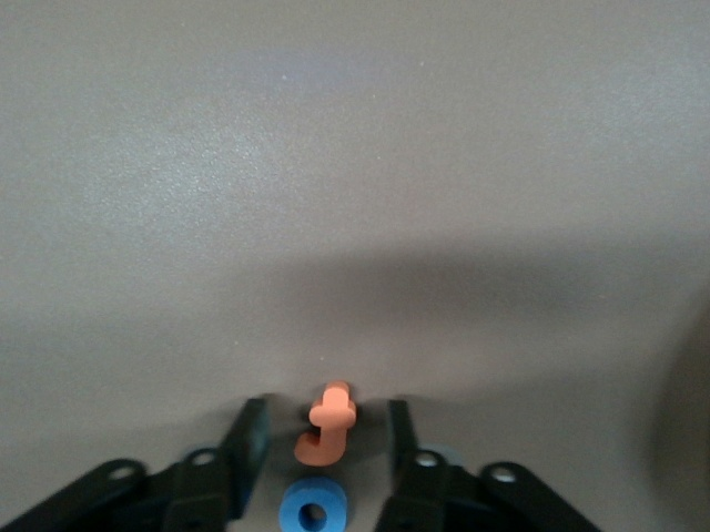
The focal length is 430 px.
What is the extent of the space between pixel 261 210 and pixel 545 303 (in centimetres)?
10.9

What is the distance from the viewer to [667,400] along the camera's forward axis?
0.16 metres

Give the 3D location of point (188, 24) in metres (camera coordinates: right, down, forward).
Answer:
(-0.060, -0.086, 0.150)

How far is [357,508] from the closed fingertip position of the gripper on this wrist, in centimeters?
3.5

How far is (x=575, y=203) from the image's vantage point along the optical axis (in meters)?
0.15

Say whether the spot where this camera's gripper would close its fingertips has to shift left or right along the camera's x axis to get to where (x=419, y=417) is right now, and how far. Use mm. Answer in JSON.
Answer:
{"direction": "right", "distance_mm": 34}

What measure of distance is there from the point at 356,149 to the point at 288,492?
0.425 ft

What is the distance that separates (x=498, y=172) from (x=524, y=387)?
8.0 cm

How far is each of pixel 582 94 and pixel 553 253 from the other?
0.06 meters

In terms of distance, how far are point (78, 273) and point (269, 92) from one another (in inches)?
3.81

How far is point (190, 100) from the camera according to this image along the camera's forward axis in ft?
0.50

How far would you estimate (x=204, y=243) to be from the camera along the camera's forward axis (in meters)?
0.16

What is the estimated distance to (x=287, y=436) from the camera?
6.39 inches

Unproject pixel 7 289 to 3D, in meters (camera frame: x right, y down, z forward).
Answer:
(-0.131, 0.008, 0.158)

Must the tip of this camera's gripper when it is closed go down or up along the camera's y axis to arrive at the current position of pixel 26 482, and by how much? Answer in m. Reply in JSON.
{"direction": "down", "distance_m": 0.023}

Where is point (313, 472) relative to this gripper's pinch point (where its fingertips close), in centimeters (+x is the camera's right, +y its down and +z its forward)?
(-0.6, 1.9, 0.0)

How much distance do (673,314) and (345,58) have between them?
15.2cm

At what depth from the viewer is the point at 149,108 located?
153 mm

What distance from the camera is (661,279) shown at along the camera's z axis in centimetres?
15.7

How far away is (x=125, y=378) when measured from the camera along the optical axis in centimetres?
16.1

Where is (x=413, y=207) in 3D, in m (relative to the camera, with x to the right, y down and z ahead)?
(0.020, -0.022, 0.155)

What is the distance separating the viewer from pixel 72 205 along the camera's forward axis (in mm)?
156
